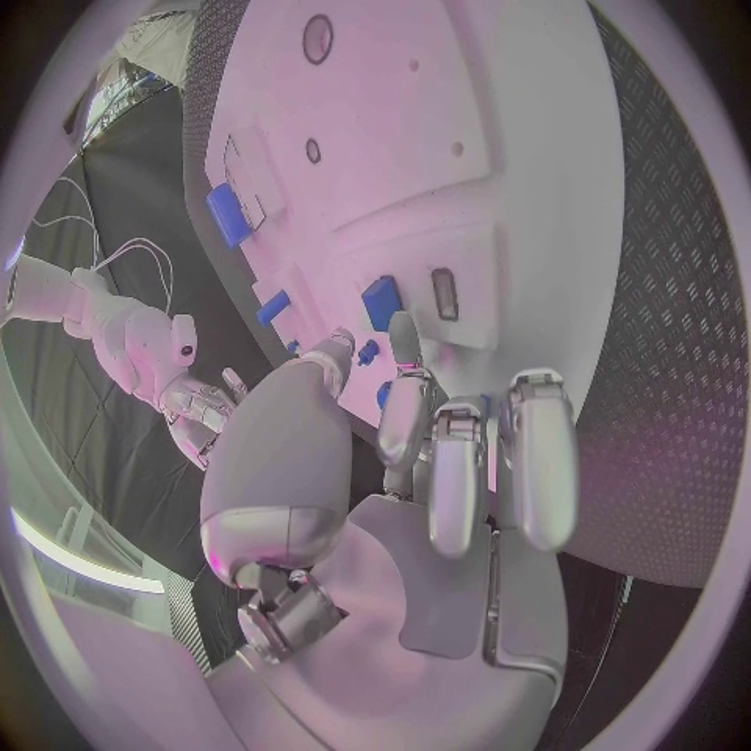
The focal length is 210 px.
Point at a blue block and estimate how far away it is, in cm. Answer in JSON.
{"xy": [382, 298], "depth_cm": 11.3}
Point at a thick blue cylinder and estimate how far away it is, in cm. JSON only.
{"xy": [280, 301], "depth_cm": 20.8}
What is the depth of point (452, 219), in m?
0.081
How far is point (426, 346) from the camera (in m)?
0.148
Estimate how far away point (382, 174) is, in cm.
8.0
